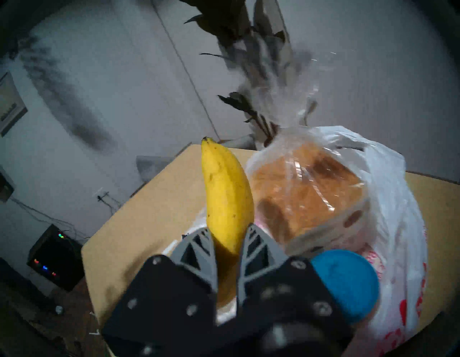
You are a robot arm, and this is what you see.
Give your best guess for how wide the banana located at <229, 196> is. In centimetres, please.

3.2 cm

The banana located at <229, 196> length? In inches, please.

3.0 in

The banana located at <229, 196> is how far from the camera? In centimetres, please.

11.3 cm

